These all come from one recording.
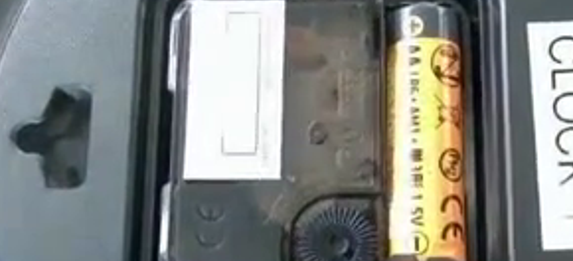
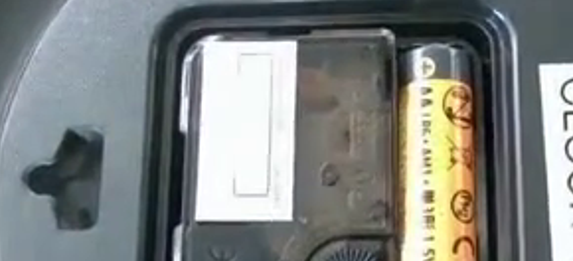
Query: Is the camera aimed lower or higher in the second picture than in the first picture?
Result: higher
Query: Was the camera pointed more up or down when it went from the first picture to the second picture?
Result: up
